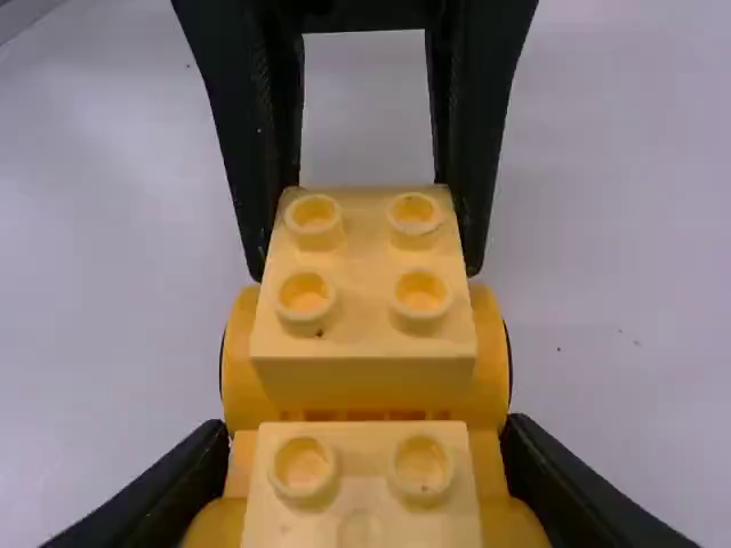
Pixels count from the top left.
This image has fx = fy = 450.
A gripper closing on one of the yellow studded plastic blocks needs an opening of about 33 mm.
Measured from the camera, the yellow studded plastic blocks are 68 mm away.
